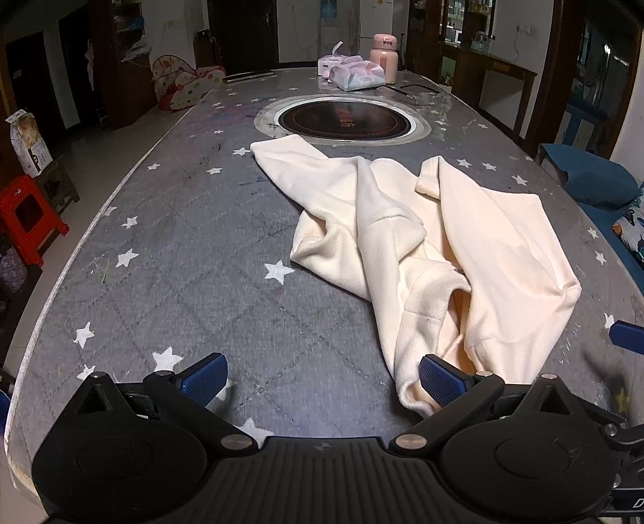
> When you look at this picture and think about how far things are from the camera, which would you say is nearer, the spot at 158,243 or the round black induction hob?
The spot at 158,243 is in front.
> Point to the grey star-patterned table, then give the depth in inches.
181,250, 7.3 inches
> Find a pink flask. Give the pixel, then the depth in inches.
384,56, 18.7 inches
